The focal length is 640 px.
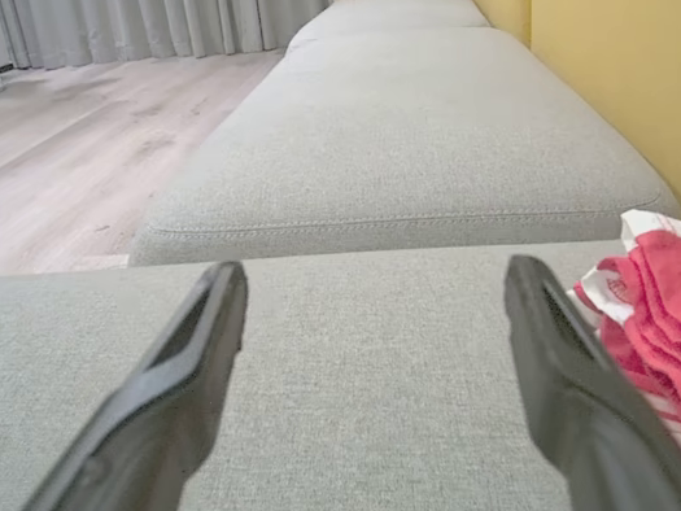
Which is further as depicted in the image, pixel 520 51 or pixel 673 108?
pixel 520 51

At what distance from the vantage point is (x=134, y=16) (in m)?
3.622

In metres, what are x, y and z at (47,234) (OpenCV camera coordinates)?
(-0.677, -0.051, 1.503)

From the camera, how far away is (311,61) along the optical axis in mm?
1202

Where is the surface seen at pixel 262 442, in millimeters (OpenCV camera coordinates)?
(-32, 78, 273)

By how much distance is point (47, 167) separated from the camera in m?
1.978

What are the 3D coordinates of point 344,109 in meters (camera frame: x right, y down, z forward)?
(0.005, -0.186, 0.806)

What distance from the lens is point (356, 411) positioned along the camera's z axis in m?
0.284

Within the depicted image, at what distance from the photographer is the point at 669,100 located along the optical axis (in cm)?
66.5

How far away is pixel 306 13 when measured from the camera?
353.3 cm

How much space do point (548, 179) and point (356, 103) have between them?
1.042 ft

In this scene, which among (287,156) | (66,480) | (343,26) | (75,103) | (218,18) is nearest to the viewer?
(66,480)

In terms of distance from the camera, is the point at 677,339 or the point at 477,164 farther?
the point at 477,164

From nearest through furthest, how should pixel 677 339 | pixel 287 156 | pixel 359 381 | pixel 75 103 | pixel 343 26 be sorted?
pixel 677 339, pixel 359 381, pixel 287 156, pixel 343 26, pixel 75 103

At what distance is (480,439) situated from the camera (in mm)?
263

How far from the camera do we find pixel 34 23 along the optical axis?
12.049 feet

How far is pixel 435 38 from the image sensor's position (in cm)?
132.5

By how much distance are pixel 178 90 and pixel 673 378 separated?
9.540 ft

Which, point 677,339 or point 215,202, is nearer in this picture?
point 677,339

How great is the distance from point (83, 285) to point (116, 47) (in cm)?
366.2

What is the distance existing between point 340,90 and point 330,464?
71.9cm

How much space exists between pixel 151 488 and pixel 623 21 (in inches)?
35.52

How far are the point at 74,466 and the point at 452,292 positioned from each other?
324 mm
